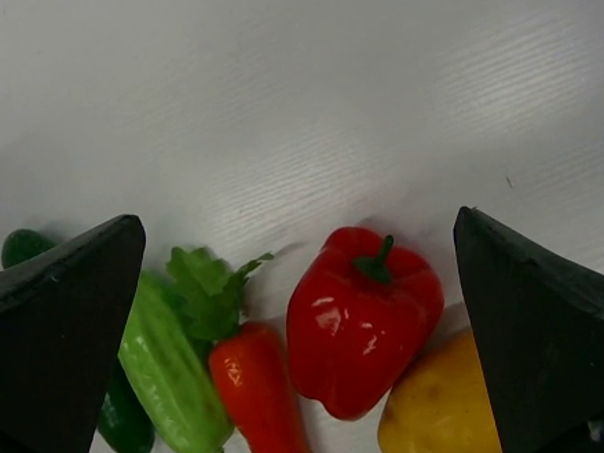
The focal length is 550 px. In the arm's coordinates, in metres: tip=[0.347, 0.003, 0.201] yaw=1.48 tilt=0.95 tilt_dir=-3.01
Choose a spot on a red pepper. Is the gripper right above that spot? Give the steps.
Red pepper: pixel (366, 304)
Where the gripper would land: (400, 198)
Gap right in the picture ≈ -0.008 m
Gap up in the picture ≈ -0.048 m
Picture right, in the arm's axes = (cos(yaw), sin(yaw)) = (cos(1.48), sin(1.48)) = (0.091, 0.996)
Picture up, in the arm's axes = (-sin(yaw), cos(yaw)) = (-0.996, 0.091)
Move = gap right · picture right + gap up · picture up = -0.008 · (0.091, 0.996) + (-0.048) · (-0.996, 0.091) = (0.047, -0.012) m
New position = tip + move = (0.347, 0.003) + (0.047, -0.012) = (0.394, -0.009) m
Length of the move = √(0.047² + (-0.012)²) = 0.049 m
Lined up (within 0.02 m)? 0.049 ≥ 0.02, so no
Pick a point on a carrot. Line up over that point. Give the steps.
Carrot: pixel (248, 364)
Where the gripper would land: (400, 198)
Gap right in the picture ≈ -0.085 m
Gap up in the picture ≈ -0.093 m
Picture right, in the arm's axes = (cos(yaw), sin(yaw)) = (cos(1.48), sin(1.48)) = (0.091, 0.996)
Picture up, in the arm's axes = (-sin(yaw), cos(yaw)) = (-0.996, 0.091)
Move = gap right · picture right + gap up · picture up = -0.085 · (0.091, 0.996) + (-0.093) · (-0.996, 0.091) = (0.085, -0.093) m
New position = tip + move = (0.347, 0.003) + (0.085, -0.093) = (0.432, -0.090) m
Length of the move = √(0.085² + (-0.093)²) = 0.126 m
Lined up to begin with (within 0.02 m)? 0.126 ≥ 0.02, so no
